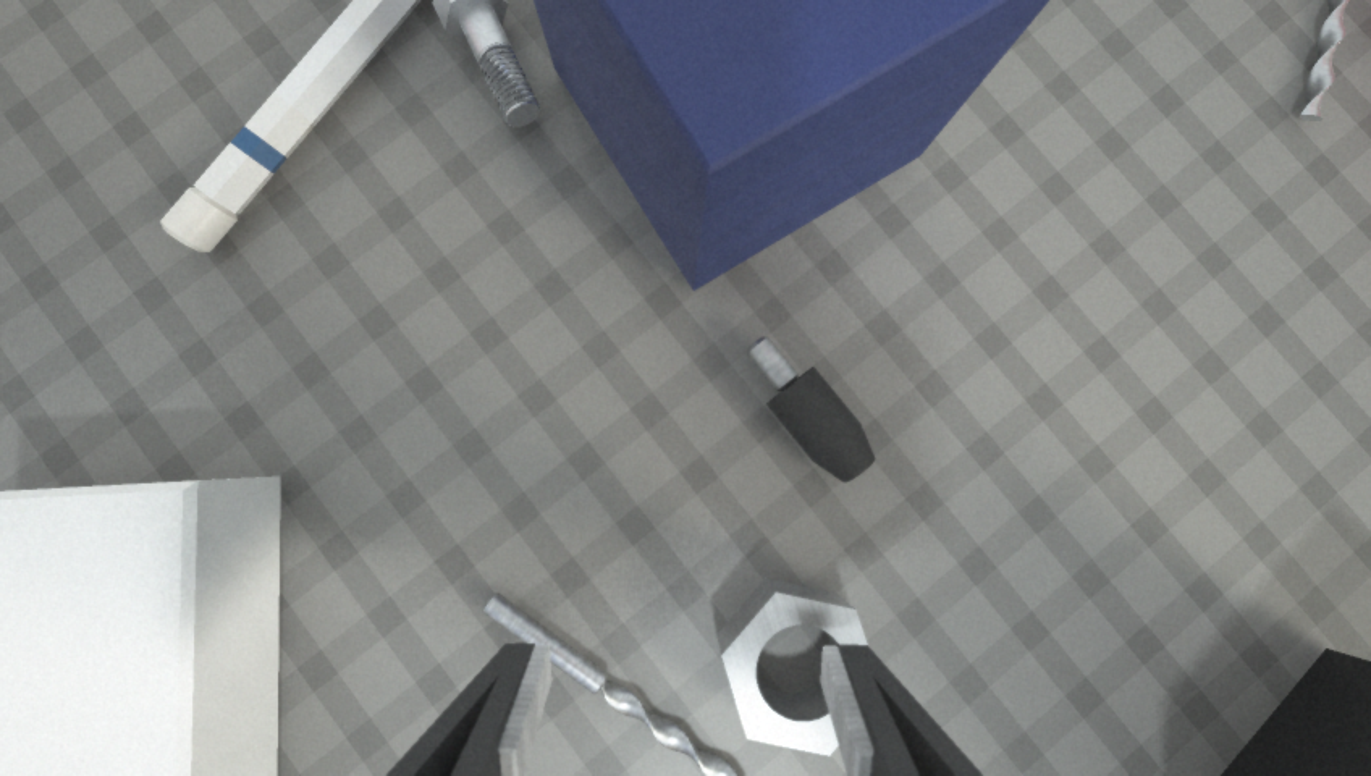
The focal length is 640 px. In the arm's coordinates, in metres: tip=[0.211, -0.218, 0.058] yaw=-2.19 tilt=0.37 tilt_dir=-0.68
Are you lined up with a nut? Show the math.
Nut: pixel (744, 644)
Spot straight below the gripper: (683, 622)
Error right in the picture ≈ 0.011 m
Error up in the picture ≈ -0.001 m
Picture right, in the arm's axes = (cos(yaw), sin(yaw)) = (cos(-2.19), sin(-2.19)) = (-0.580, -0.814)
Picture up, in the arm's axes = (-sin(yaw), cos(yaw)) = (0.814, -0.580)
Move = error right * picture right + error up * picture up = 0.011 * (-0.580, -0.814) + (-0.001) * (0.814, -0.580) = (-0.007, -0.008) m
Goal = tip + move = (0.211, -0.218) + (-0.007, -0.008) = (0.204, -0.226) m
Distance to move = sqrt((-0.007)^2 + (-0.008)^2) = 0.011 m
Lined up (within 0.02 m)? 0.011 < 0.02, so yes
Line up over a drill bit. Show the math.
Drill bit: pixel (599, 683)
Spot straight below the gripper: (683, 622)
Error right in the picture ≈ -0.016 m
Error up in the picture ≈ -0.010 m
Picture right, in the arm's axes = (cos(yaw), sin(yaw)) = (cos(-2.19), sin(-2.19)) = (-0.580, -0.814)
Picture up, in the arm's axes = (-sin(yaw), cos(yaw)) = (0.814, -0.580)
Move = error right * picture right + error up * picture up = -0.016 * (-0.580, -0.814) + (-0.010) * (0.814, -0.580) = (0.001, 0.019) m
Goal = tip + move = (0.211, -0.218) + (0.001, 0.019) = (0.212, -0.199) m
Distance to move = sqrt(0.001^2 + 0.019^2) = 0.019 m
Already lined up (within 0.02 m)? 0.019 < 0.02, so yes
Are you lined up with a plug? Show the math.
Plug: pixel (814, 414)
Spot straight below the gripper: (683, 622)
Error right in the picture ≈ 0.025 m
Error up in the picture ≈ 0.041 m
Picture right, in the arm's axes = (cos(yaw), sin(yaw)) = (cos(-2.19), sin(-2.19)) = (-0.580, -0.814)
Picture up, in the arm's axes = (-sin(yaw), cos(yaw)) = (0.814, -0.580)
Move = error right * picture right + error up * picture up = 0.025 * (-0.580, -0.814) + 0.041 * (0.814, -0.580) = (0.019, -0.044) m
Goal = tip + move = (0.211, -0.218) + (0.019, -0.044) = (0.230, -0.262) m
Distance to move = sqrt(0.019^2 + (-0.044)^2) = 0.048 m
Lined up (within 0.02 m)? 0.048 >= 0.02, so no
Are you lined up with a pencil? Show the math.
Pencil: pixel (283, 122)
Spot straight below the gripper: (683, 622)
Error right in the picture ≈ -0.081 m
Error up in the picture ≈ 0.100 m
Picture right, in the arm's axes = (cos(yaw), sin(yaw)) = (cos(-2.19), sin(-2.19)) = (-0.580, -0.814)
Picture up, in the arm's axes = (-sin(yaw), cos(yaw)) = (0.814, -0.580)
Move = error right * picture right + error up * picture up = -0.081 * (-0.580, -0.814) + 0.100 * (0.814, -0.580) = (0.128, 0.008) m
Goal = tip + move = (0.211, -0.218) + (0.128, 0.008) = (0.339, -0.210) m
Distance to move = sqrt(0.128^2 + 0.008^2) = 0.128 m
Lined up (within 0.02 m)? 0.128 >= 0.02, so no
